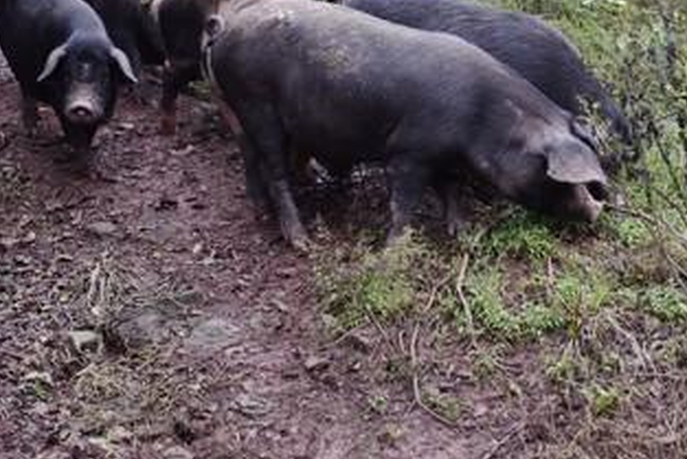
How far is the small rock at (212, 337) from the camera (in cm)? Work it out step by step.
Edges: (184, 344), (239, 326)
True size ≈ 21.0 cm
Apparent size = √((239 − 184)² + (344 − 326)²) = 58 px
Focal length ≈ 1710 px
Distance from the camera = focal length × true size ÷ apparent size = 1710 × 21.0 ÷ 58 = 619.1 cm
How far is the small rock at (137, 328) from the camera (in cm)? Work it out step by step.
Edges: (102, 337), (165, 322)
True size ≈ 23.7 cm
Apparent size = √((165 − 102)² + (337 − 322)²) = 65 px
Distance from the camera = focal length × true size ÷ apparent size = 1710 × 23.7 ÷ 65 = 623.5 cm
